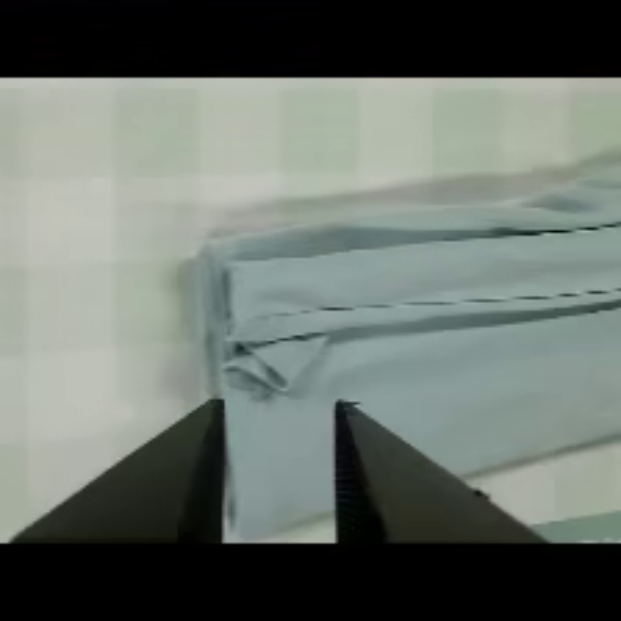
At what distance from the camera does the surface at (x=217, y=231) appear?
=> 0.323 meters
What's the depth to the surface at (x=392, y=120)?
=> 0.336 meters
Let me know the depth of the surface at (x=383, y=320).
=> 0.343 meters
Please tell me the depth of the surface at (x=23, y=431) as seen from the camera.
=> 0.310 meters
